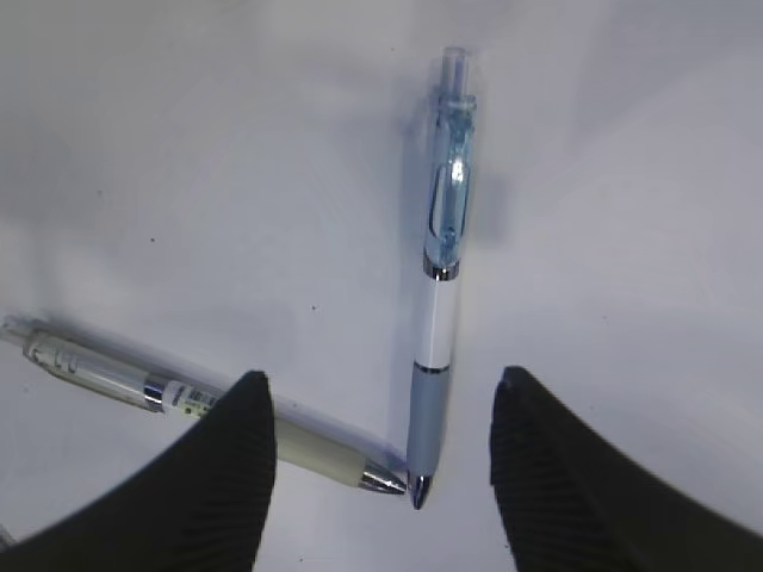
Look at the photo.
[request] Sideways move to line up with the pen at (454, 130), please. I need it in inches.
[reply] 0.9 in right.
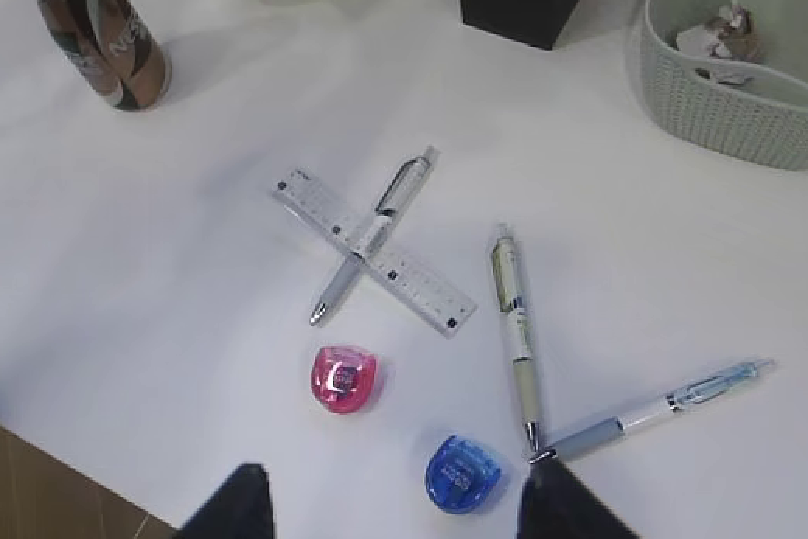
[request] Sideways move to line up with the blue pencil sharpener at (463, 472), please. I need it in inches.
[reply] 1.8 in right.
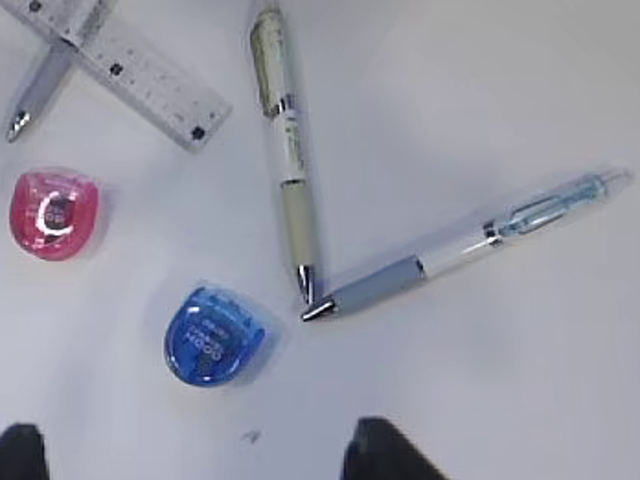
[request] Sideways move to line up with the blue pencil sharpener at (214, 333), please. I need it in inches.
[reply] 0.6 in right.
